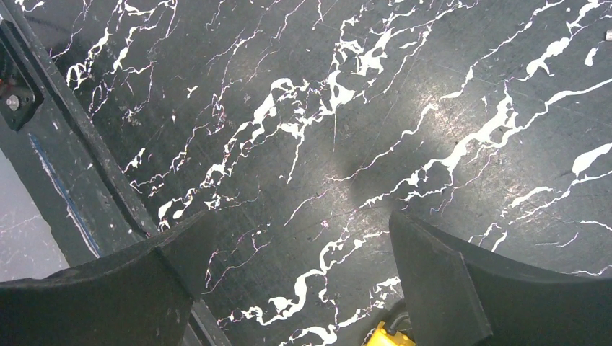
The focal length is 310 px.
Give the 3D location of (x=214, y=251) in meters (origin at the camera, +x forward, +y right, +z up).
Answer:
(0.314, -0.092, -0.075)

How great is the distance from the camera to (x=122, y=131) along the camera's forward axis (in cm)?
34.5

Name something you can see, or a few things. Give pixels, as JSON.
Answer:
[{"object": "lock", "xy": [385, 337]}]

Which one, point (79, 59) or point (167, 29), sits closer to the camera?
point (167, 29)

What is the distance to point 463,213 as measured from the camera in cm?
23.0

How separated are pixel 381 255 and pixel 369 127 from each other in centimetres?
10.4

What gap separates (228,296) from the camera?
0.31m

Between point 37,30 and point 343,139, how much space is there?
16.20 inches

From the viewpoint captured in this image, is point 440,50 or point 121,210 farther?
point 121,210

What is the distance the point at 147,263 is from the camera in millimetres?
89

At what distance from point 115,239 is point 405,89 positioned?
35.8 cm

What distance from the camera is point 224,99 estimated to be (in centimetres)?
29.4

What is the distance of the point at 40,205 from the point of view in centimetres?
40.7

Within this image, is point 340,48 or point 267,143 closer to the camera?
point 340,48

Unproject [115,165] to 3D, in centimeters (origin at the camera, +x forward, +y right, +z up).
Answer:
(35.7, -21.9, 1.2)

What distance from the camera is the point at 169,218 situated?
13.04 inches

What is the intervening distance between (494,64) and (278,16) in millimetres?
173

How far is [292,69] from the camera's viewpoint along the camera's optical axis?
0.27 meters
